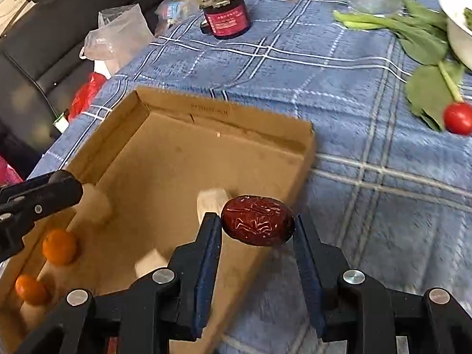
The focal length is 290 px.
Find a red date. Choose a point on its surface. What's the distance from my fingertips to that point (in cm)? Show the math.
Where the fingertips would meet: pixel (256, 225), depth ≈ 12.9 cm
Red date: pixel (257, 227), depth ≈ 11.1 cm
Ahead = object depth - fingertip depth = 11.1 - 12.9 = -1.8 cm
Right of the fingertips ≈ 0.0 cm
Down from the fingertips ≈ -0.4 cm
Straight-line distance = √(ahead² + right² + down²) = √((-1.8)² + 0.0² + (-0.4)²) = 1.8 cm
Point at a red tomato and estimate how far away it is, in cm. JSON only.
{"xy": [460, 118], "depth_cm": 19.3}
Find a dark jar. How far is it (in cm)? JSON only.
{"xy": [224, 19], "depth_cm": 35.5}
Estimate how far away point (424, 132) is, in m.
0.210
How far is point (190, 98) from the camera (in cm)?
25.4
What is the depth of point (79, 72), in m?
0.903
